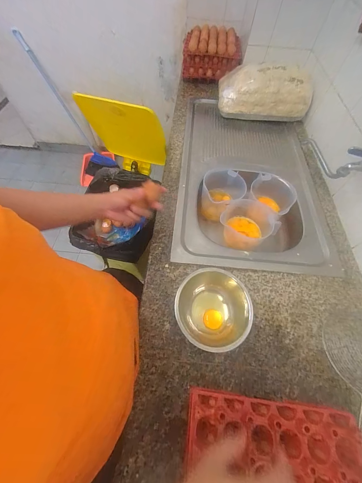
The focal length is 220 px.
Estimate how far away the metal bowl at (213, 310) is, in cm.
51.0
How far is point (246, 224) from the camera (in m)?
0.69
